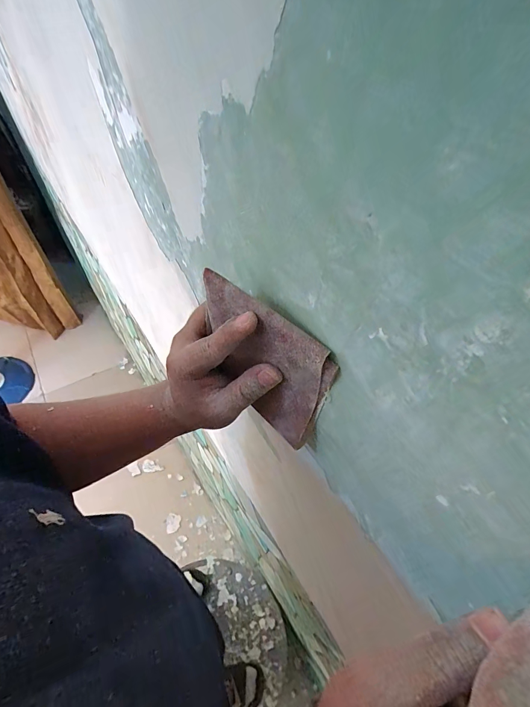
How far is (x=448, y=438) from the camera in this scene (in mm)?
166

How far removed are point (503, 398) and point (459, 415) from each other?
2.4cm

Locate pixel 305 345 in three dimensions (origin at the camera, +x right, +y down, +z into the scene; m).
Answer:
(0.025, -0.005, 0.216)

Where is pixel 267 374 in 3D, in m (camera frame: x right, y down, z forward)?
(0.002, 0.015, 0.259)

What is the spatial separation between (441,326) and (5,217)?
2.15 metres

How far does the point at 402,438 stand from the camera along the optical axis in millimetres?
194

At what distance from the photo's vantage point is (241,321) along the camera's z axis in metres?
0.23

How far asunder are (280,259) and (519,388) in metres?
0.14

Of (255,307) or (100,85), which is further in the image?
(100,85)

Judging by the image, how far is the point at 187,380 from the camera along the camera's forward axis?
10.96 inches

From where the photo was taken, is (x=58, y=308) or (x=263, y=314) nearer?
(x=263, y=314)

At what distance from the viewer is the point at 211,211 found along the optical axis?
27.1cm

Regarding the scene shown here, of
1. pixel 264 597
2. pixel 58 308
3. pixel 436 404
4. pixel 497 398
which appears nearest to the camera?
pixel 497 398

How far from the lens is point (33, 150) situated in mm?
1673

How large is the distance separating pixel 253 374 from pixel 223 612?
1.28 meters

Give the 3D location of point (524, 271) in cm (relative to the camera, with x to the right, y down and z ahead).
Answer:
(7.8, -2.5, 10.7)

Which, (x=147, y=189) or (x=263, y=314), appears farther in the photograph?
(x=147, y=189)

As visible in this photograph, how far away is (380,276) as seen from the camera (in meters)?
0.16

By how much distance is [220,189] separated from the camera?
0.25m

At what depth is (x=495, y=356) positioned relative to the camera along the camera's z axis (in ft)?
0.42

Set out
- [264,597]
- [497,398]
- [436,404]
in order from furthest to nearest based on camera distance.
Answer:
[264,597], [436,404], [497,398]

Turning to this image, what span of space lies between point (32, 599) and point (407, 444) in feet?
0.69

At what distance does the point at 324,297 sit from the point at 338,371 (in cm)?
4.9
